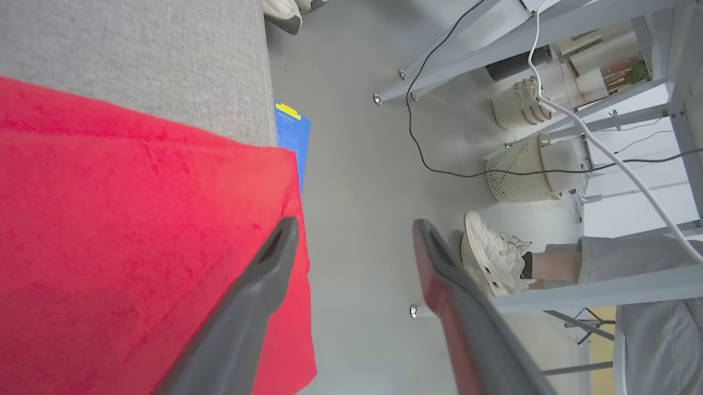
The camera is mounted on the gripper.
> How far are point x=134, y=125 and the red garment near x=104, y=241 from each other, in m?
0.063 m
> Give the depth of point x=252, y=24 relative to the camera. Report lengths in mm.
242 mm
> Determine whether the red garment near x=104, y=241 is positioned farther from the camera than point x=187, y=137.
No
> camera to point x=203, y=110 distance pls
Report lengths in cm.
19.1 cm
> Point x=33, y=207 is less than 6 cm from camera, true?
No
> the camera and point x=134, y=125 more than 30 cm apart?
No
